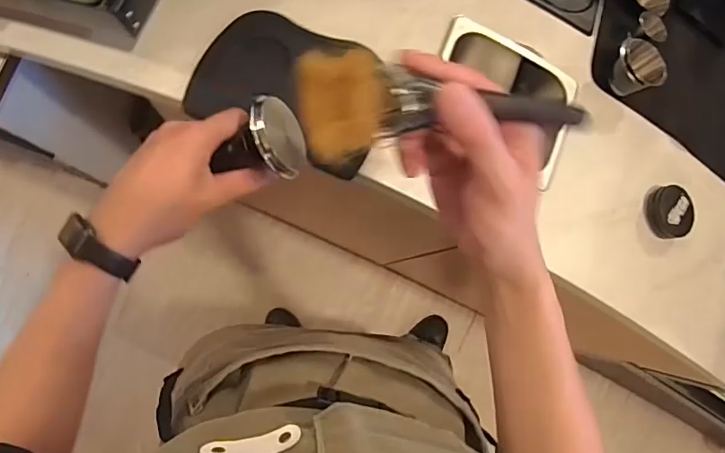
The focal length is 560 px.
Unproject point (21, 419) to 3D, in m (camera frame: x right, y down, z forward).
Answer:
(-0.227, 0.126, 0.303)

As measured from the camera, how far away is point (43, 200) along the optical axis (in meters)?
1.37

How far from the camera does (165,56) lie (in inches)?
22.68

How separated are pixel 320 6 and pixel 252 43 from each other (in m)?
0.23

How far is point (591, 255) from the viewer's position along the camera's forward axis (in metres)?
0.63

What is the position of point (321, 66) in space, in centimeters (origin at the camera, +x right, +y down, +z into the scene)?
(-1.7, -8.0, 26.9)

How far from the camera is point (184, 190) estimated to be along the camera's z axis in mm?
375

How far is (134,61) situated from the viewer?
1.896 ft

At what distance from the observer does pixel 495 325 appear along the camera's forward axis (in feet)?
1.21

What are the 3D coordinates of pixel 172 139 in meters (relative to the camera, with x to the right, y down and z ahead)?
(-0.128, -0.063, 0.364)

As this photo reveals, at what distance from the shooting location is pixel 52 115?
83.8 cm

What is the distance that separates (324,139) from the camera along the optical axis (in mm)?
274

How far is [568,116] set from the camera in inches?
24.95
